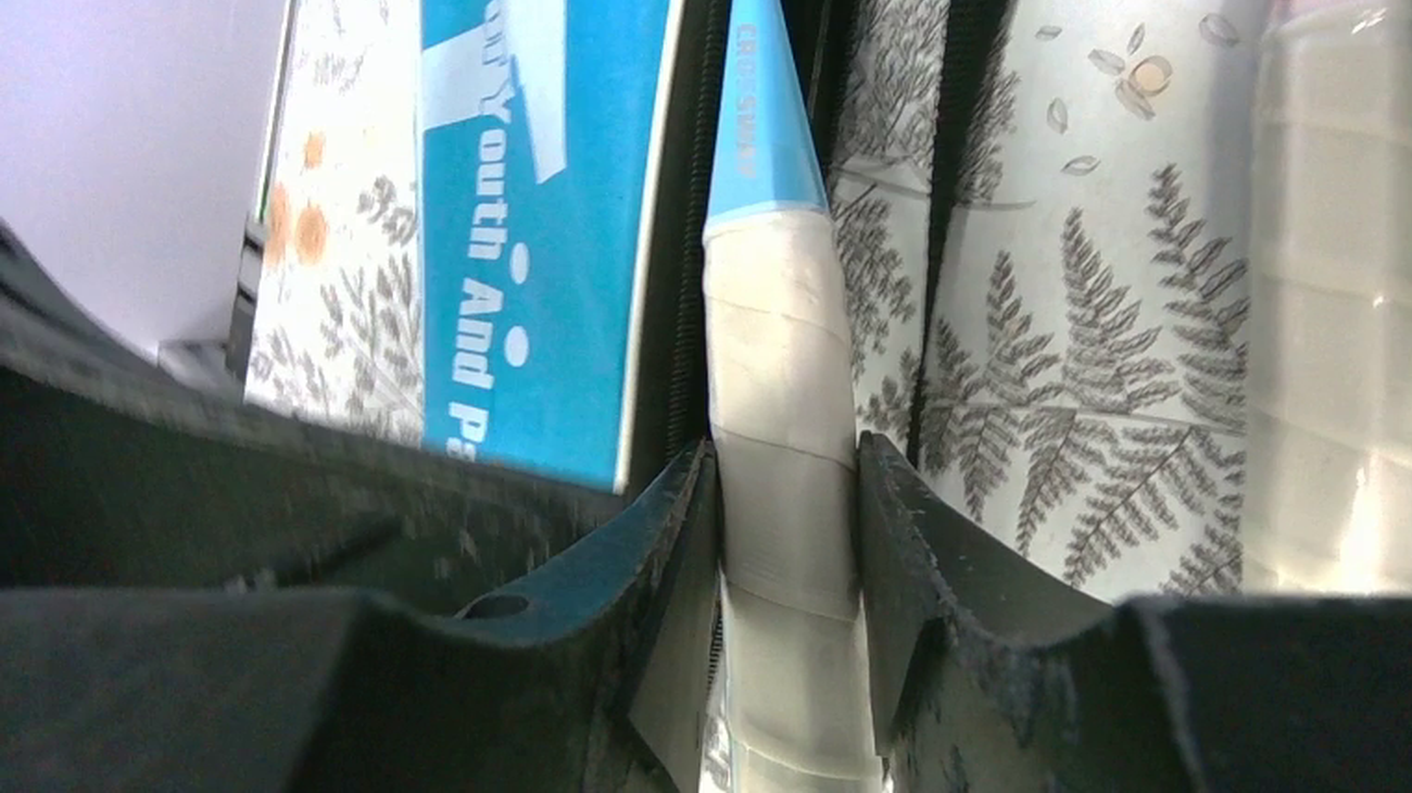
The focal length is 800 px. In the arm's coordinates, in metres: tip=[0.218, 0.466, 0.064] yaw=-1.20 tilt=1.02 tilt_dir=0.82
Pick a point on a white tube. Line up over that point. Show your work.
White tube: pixel (1344, 134)
Spot straight below the gripper: (921, 433)
Gap right in the image ≈ 0.086 m
Gap up in the image ≈ 0.052 m
Image right, in the arm's axes = (cos(yaw), sin(yaw)) = (cos(-1.20), sin(-1.20)) = (0.362, -0.932)
Image up, in the arm's axes = (-sin(yaw), cos(yaw)) = (0.932, 0.362)
Move = gap right · image right + gap up · image up = 0.086 · (0.362, -0.932) + 0.052 · (0.932, 0.362) = (0.080, -0.061) m
Goal = tip + move = (0.218, 0.466) + (0.080, -0.061) = (0.298, 0.405) m
Distance to move = √(0.080² + (-0.061)²) = 0.101 m
Lined up already (within 0.02 m)? 0.101 ≥ 0.02, so no
